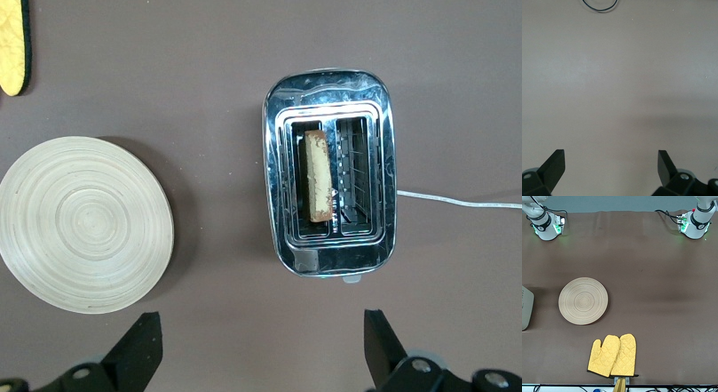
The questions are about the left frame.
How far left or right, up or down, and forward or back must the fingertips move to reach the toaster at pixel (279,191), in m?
right by 0.005 / up by 0.031 / forward by 0.253
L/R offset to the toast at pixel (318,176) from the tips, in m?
right by 0.048
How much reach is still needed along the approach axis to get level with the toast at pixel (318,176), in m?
0.216
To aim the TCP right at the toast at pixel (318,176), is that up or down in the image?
up
